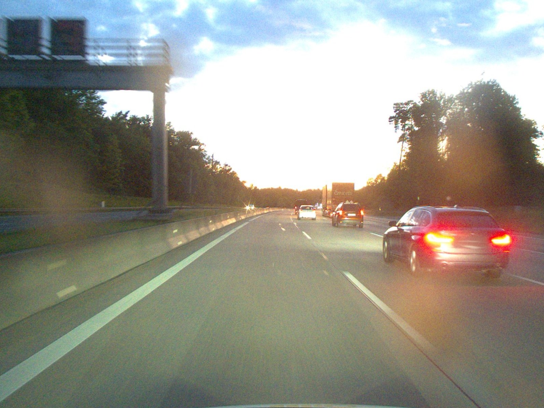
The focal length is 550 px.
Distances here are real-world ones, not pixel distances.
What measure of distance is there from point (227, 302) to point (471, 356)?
12.3 feet

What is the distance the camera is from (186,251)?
1609 cm

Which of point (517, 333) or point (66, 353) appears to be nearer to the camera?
point (66, 353)

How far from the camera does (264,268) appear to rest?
1219cm

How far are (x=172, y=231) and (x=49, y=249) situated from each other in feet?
33.0

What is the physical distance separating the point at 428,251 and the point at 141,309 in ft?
19.4

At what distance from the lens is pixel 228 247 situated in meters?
17.7

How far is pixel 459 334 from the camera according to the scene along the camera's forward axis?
6221mm

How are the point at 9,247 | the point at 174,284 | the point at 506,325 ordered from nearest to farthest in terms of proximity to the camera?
the point at 506,325 < the point at 9,247 < the point at 174,284

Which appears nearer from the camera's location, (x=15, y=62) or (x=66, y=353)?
(x=66, y=353)

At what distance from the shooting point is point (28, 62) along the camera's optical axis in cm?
2301

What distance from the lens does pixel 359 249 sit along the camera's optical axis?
17675 mm

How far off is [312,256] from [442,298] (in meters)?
6.65

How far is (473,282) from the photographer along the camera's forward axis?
10413 millimetres

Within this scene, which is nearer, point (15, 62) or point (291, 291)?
point (291, 291)

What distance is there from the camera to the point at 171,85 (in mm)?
23253

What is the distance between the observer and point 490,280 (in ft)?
34.9

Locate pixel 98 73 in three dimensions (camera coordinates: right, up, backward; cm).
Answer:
(-726, 518, -2308)

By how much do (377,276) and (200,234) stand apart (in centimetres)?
1394

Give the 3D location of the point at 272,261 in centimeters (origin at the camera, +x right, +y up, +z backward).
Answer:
(2, -136, -1367)

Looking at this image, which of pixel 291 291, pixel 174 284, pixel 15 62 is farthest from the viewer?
pixel 15 62

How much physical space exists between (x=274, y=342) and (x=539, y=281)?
7097 mm

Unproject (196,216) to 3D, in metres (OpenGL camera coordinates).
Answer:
(-3.34, -0.54, -24.39)
